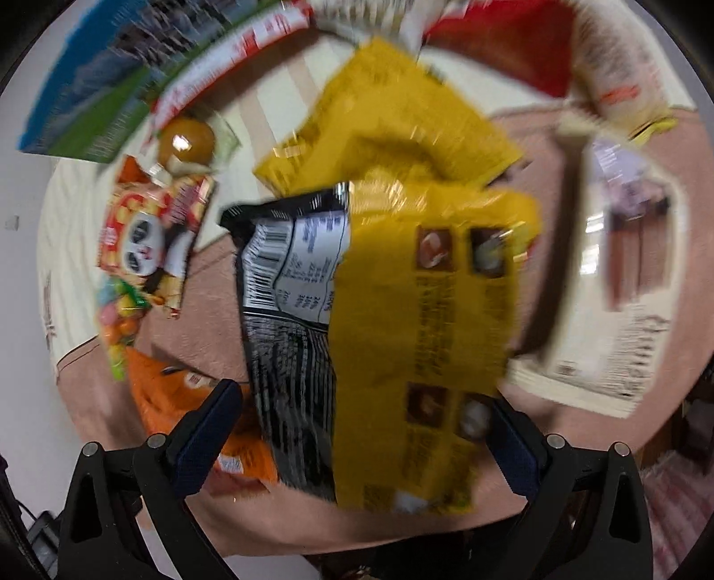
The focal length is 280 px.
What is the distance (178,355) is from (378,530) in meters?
0.21

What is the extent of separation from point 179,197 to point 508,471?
0.682 feet

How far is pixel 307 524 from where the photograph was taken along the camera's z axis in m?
0.18

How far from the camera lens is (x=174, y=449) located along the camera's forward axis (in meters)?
0.06

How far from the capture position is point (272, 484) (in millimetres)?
177

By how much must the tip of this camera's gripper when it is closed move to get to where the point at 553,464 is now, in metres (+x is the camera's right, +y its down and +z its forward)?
(0.053, 0.009, -0.078)

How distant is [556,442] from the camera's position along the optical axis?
6.0 cm

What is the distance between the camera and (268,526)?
193mm

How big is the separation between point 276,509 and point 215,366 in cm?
14.4

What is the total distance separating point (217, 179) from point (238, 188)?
0.066ft

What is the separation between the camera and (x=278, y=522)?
187mm

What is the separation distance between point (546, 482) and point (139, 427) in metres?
0.39

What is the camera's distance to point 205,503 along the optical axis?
0.755ft

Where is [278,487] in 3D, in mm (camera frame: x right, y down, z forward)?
(-63, 148, 176)

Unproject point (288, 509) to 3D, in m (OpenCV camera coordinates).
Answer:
(-0.058, 0.176, 0.179)

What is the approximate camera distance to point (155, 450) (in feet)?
0.19

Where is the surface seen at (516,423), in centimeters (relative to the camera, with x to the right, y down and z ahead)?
(5.3, 4.1, 7.4)

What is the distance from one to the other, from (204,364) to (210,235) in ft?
0.29

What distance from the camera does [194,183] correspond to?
0.13 metres
